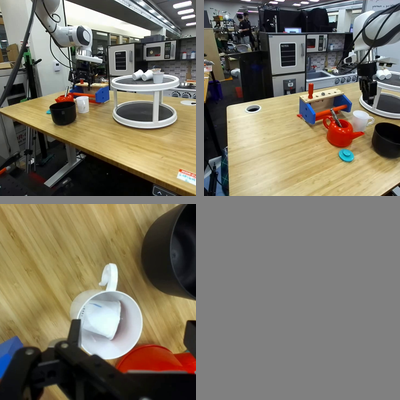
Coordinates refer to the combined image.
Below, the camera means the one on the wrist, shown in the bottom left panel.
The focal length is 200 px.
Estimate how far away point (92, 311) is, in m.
0.24
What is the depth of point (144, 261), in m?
0.27
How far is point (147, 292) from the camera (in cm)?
30.5
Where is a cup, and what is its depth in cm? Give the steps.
Position in the image: (102, 317)
Edge pixels: (94, 332), (107, 301)
Size in the image = sqrt((107 - 94)^2 + (332 - 301)^2) = 34 px
Actual size: about 4.1 cm
Distance from the camera = focal length * actual size / size in the image = 200 * 4.1 / 34 = 24.1 cm
